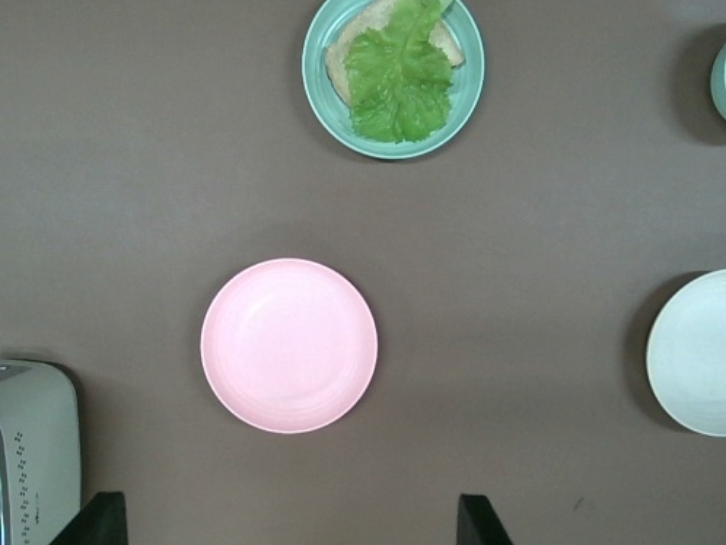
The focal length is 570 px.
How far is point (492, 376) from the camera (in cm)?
67.2
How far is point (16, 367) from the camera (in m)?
0.604
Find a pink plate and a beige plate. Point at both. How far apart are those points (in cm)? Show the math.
Pink plate: at (289, 347), depth: about 66.0 cm
Beige plate: at (719, 351), depth: about 65.8 cm
Difference in the image plane: about 50.5 cm
Depth difference = 66.0 - 65.8 = 0.2 cm
Total distance = sqrt(difference in the image plane^2 + depth difference^2) = sqrt(50.5^2 + 0.2^2) = 50.5 cm
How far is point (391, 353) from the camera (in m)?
0.667
